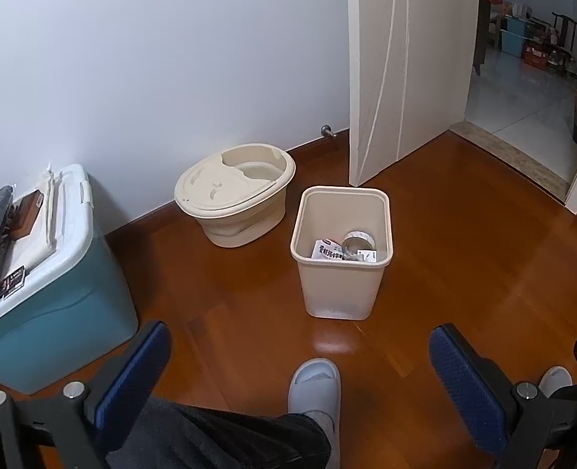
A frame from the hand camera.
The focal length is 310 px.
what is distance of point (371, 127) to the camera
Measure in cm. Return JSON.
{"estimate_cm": 100.3}
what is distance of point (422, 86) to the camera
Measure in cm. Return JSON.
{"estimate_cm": 106.2}
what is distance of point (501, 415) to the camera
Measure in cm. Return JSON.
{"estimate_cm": 6.1}
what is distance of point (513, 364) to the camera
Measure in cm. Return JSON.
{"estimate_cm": 61.4}
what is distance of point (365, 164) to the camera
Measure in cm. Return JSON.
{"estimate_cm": 110.1}
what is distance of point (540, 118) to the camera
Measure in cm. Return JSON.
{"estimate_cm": 152.5}
